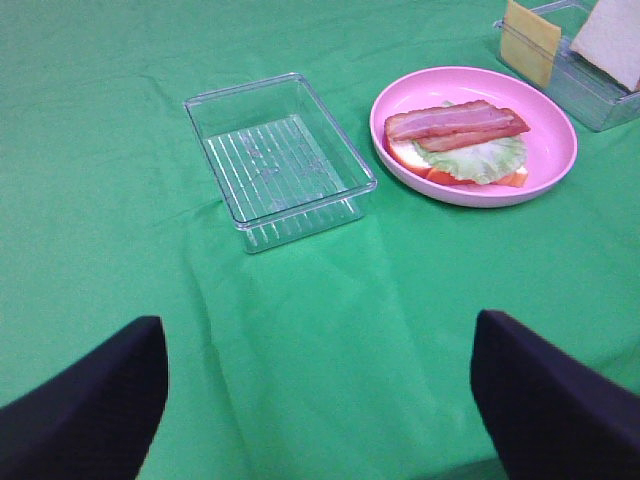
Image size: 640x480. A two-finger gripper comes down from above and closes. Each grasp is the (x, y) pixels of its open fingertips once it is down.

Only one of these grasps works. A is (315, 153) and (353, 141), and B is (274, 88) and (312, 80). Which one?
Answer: A

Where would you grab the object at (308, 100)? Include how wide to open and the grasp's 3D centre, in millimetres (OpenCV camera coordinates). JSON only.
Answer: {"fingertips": [[309, 148], [352, 137]], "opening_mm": 48, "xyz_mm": [13, -79, 513]}

